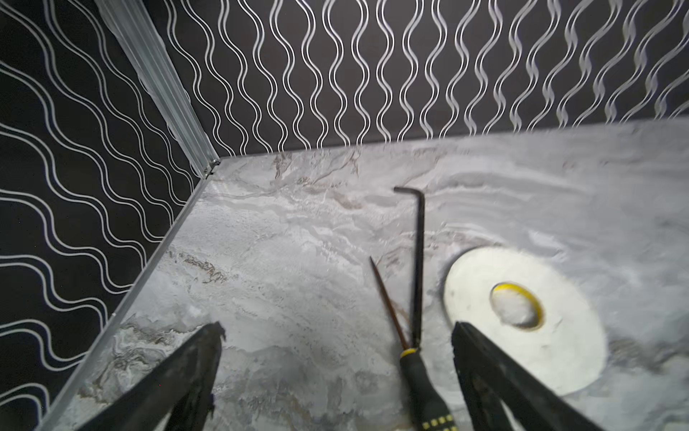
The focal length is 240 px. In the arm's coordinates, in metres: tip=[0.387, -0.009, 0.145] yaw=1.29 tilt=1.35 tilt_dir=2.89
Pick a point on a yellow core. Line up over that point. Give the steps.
Yellow core: at (522, 321)
Going straight down, the gripper lands at: (355, 423)
Offset right in the picture ≈ 0.150 m
Offset up in the picture ≈ 0.059 m
Picture right, in the arm's axes = (cos(yaw), sin(yaw)) = (cos(1.29), sin(1.29)) = (0.277, 0.961)
Picture up, in the arm's axes = (-sin(yaw), cos(yaw)) = (-0.961, 0.277)
Move = offset right × picture right + offset up × picture up = 0.150 × (0.277, 0.961) + 0.059 × (-0.961, 0.277) = (-0.015, 0.160) m
New position = tip + move = (0.387, -0.009) + (-0.015, 0.160) = (0.372, 0.151) m
Distance to move = √((-0.015)² + 0.160²) = 0.161 m
Lined up before moving (within 0.02 m)? 0.161 ≥ 0.02, so no
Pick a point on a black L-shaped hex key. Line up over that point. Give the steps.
Black L-shaped hex key: at (419, 260)
Going straight down, the gripper lands at: (355, 423)
Offset right in the picture ≈ 0.078 m
Offset up in the picture ≈ 0.123 m
Picture right, in the arm's axes = (cos(yaw), sin(yaw)) = (cos(1.29), sin(1.29)) = (0.277, 0.961)
Picture up, in the arm's axes = (-sin(yaw), cos(yaw)) = (-0.961, 0.277)
Move = offset right × picture right + offset up × picture up = 0.078 × (0.277, 0.961) + 0.123 × (-0.961, 0.277) = (-0.097, 0.109) m
New position = tip + move = (0.387, -0.009) + (-0.097, 0.109) = (0.290, 0.100) m
Distance to move = √((-0.097)² + 0.109²) = 0.146 m
Lined up before moving (within 0.02 m)? 0.146 ≥ 0.02, so no
